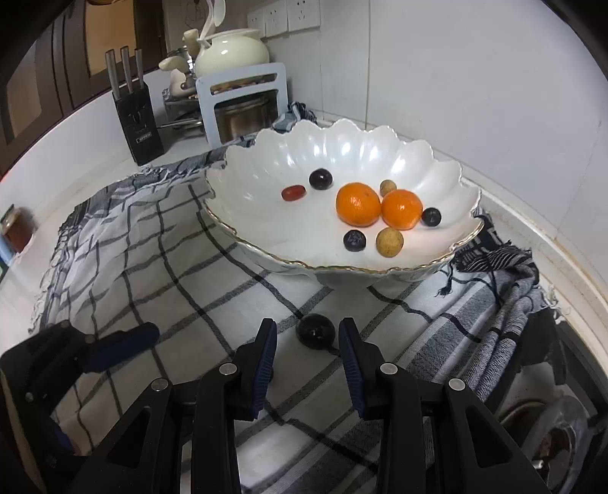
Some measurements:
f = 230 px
**Question:** depth from camera for point <113, 234>
A) 38.9 cm
B) 26.9 cm
**Answer:** B)

**Question:** What margin of depth does point <255, 85> have over point <269, 165>?
A) 9.5 cm
B) 5.2 cm
C) 17.2 cm
**Answer:** B)

**Question:** Q: distance between point <277, 143> and point <255, 85>?
A) 9.2 cm
B) 18.4 cm
C) 4.6 cm
D) 36.9 cm
**Answer:** B)

**Question:** What's the 3D distance point <269, 165> to point <113, 234>?
A) 56.9 cm
B) 26.4 cm
C) 12.3 cm
**Answer:** B)

**Question:** What's the as-the-crow-flies distance from point <130, 177> to point <154, 189>?
A) 6.8 cm
B) 3.4 cm
C) 1.7 cm
D) 13.7 cm
**Answer:** D)

**Question:** For this image, is the camera closer to point <154, 189> or not, when compared with point <277, 143>?
A) No
B) Yes
**Answer:** A)

**Question:** For this image, determine the depth of point <130, 177>.
A) 401.6 cm
B) 84.8 cm
C) 184.5 cm
D) 39.0 cm
**Answer:** D)

**Question:** distance camera point <199, 319>
A) 31.9 cm
B) 18.4 cm
**Answer:** B)

